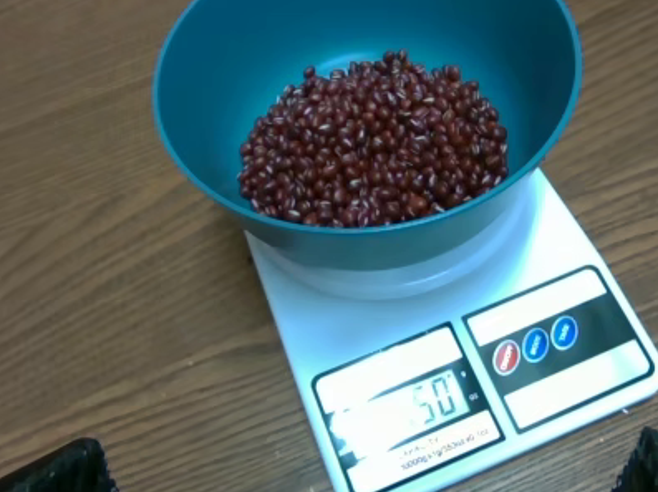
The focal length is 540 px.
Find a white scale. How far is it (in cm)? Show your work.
Location: (559, 231)
Edges: (298, 386), (611, 273)
Span in pixels = √((611 − 298)² + (386 − 273)²) = 333 px
True span ≈ 15.1 cm
Depth = focal length × true span ÷ span in pixels = 540 × 15.1 ÷ 333 = 24.5 cm
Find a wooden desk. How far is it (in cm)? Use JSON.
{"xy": [9, 280], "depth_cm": 29.7}
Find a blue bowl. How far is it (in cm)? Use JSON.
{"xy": [194, 85], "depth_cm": 23.5}
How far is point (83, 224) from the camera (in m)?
0.310
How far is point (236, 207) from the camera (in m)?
0.182
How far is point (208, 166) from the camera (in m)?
0.229
